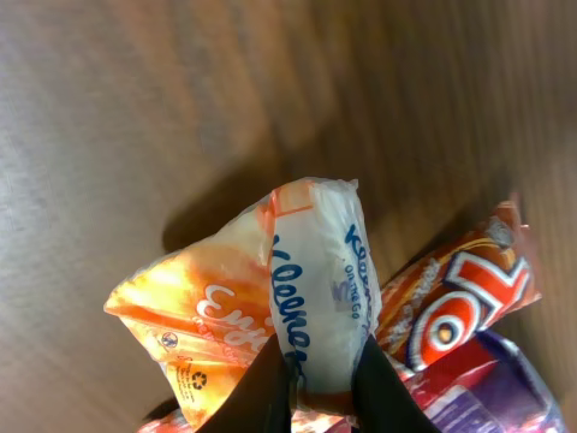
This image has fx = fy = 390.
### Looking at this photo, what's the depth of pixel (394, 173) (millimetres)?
145 millimetres

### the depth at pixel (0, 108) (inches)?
4.2 inches

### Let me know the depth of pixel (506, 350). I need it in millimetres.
164 millimetres

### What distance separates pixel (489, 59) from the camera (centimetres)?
13.8 centimetres

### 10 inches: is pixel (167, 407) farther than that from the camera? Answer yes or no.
No

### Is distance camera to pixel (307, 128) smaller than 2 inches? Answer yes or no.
No

